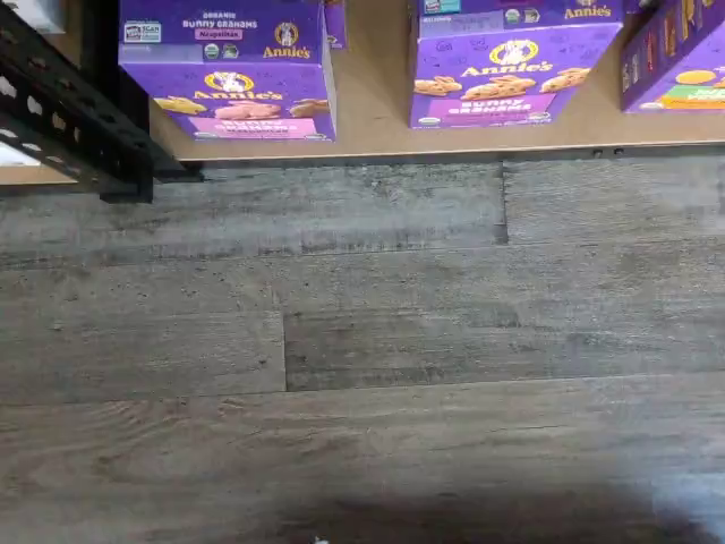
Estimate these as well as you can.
> In this picture, how far from the camera is point (659,34)?
56.7 cm from the camera.
> How far away from the viewer does point (27,195) sit?
Estimated at 73.5 cm.
> the depth at point (169,381)?
71.4 cm or so.
> Estimate depth: point (298,105).
Somewhere near 54.6 cm.
> Give me the range from the camera to point (701,456).
It's roughly 69.4 cm from the lens.
> How far from point (169,381) is point (659,34)?
Close to 56.2 cm.
> What's the depth of point (563,203) in this frame?
That's 72.2 cm.
